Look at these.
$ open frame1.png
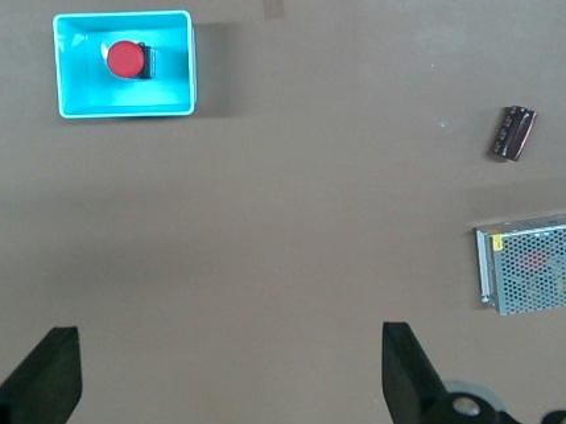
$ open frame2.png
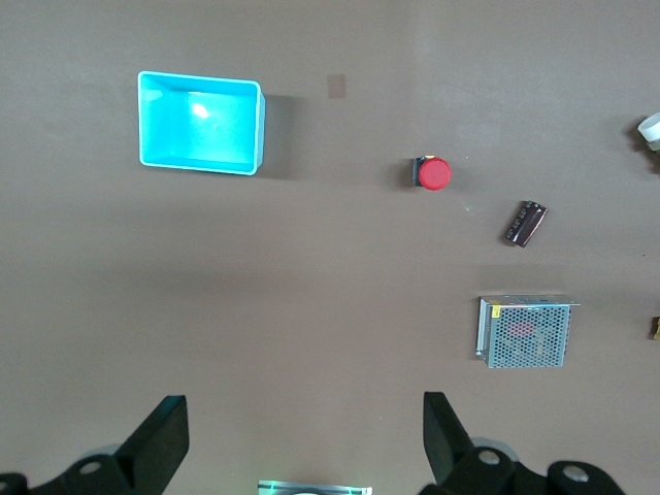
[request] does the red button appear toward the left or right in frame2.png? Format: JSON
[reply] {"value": "right"}
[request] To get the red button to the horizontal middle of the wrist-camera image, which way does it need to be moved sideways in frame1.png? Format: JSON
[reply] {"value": "right"}
